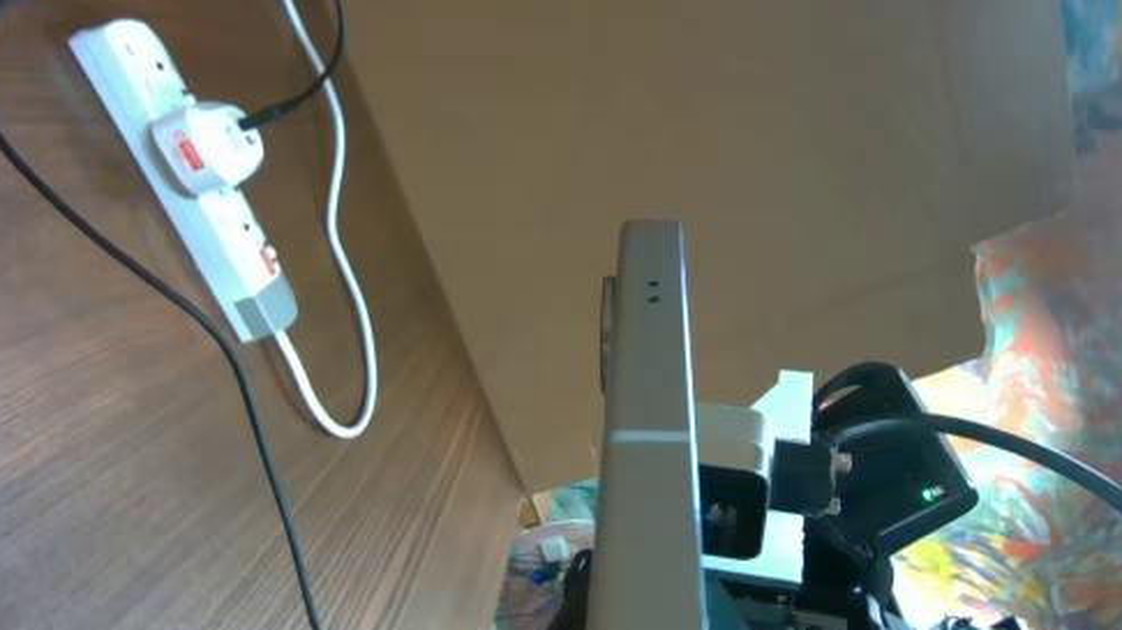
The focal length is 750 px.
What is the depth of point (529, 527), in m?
1.014
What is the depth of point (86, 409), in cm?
36.6
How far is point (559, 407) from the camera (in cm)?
100.4
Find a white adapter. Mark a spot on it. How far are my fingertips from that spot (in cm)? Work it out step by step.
Where the fingertips would meet: pixel (638, 626), depth ~ 9.5 cm
White adapter: pixel (118, 49), depth ~ 42.7 cm
Forward = object depth - fingertip depth = 42.7 - 9.5 = 33.2 cm
Right of the fingertips ~ -30.3 cm
Down from the fingertips ~ -21.4 cm
Total distance = sqrt(forward**2 + right**2 + down**2) = sqrt(33.2**2 + (-30.3)**2 + (-21.4)**2) = 49.8 cm
